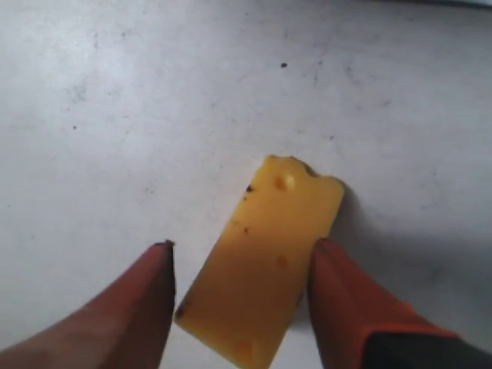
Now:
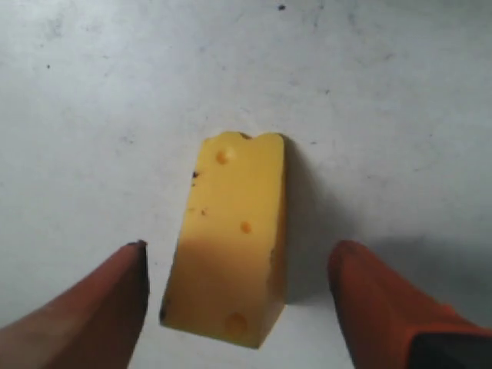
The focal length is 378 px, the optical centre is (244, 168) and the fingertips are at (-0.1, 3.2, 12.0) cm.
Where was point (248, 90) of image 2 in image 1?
[258, 139]
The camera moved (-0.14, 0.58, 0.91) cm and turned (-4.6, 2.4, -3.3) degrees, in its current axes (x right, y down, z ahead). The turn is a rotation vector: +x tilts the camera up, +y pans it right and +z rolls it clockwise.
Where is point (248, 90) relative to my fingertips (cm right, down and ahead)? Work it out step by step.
In image 1: (258, 139)
Lens distortion: small
With the camera's turn undone = (258, 139) rotated by (4.6, -2.4, 3.3) degrees = (245, 109)
Shift in y = 109 − 90 = 19 px
Pixels from centre = 109 − 168 = -59 px
Depth = (focal length × move down − pixels from centre × move ahead) ÷ shift = (378 × 0.58 − (-59) × 0.91) ÷ 19 = (219.24 − (-53.69)) ÷ 19 = 272.93 ÷ 19 = 14.4 cm
Right of the camera = (x − centre x) × depth ÷ focal length = (248 − 244) × 14.4 ÷ 378 = 0.2 cm
Down from the camera = (y − centre y) × depth ÷ focal length = (90 − 168) × 14.4 ÷ 378 = -3.0 cm
Offset = (right, down, depth) − fingertips = (0.2, -3.0, 14.4) − (-0.1, 3.2, 12.0) = (0.3, -6.2, 2.4) cm
Between the fingers? no
